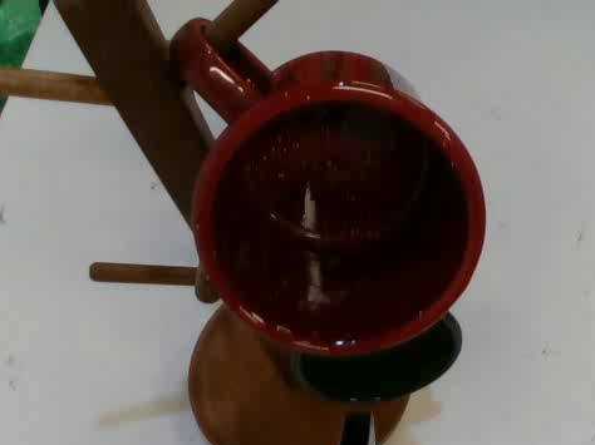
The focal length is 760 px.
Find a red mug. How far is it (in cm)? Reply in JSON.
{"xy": [338, 209], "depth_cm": 33.2}
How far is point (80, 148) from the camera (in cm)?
63.7
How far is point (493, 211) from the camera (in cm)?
55.3
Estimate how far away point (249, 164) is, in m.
0.293
